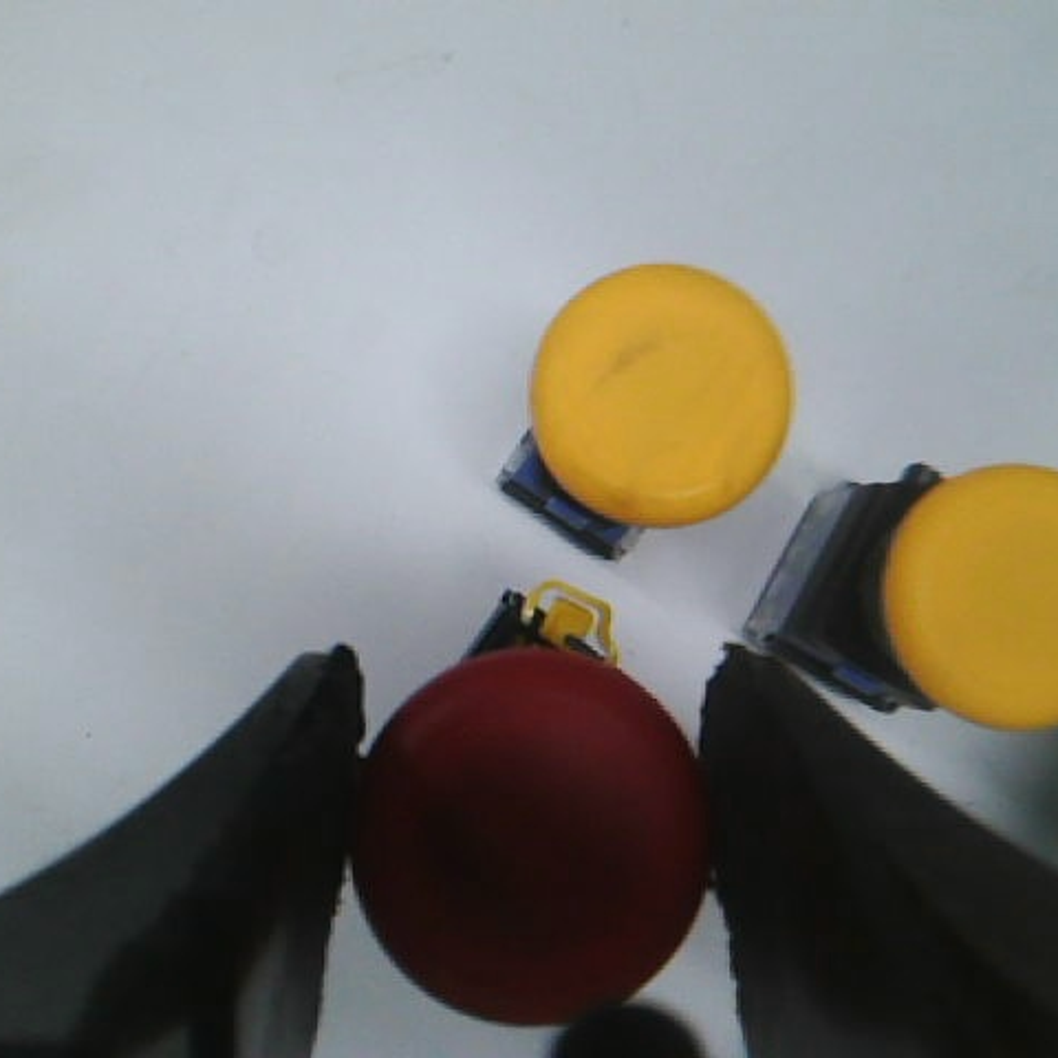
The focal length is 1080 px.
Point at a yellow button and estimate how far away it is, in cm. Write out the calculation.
Pixel: (662, 384)
Opposite edges: (661, 265), (661, 525)
Apparent size = 525 − 265 = 260 px
Real size ≈ 3.8 cm
Distance from the camera = focal length × real size ÷ apparent size = 1080 × 3.8 ÷ 260 = 15.8 cm
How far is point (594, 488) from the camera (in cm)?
15.5
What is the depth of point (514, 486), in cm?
20.9
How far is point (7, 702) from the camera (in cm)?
21.6
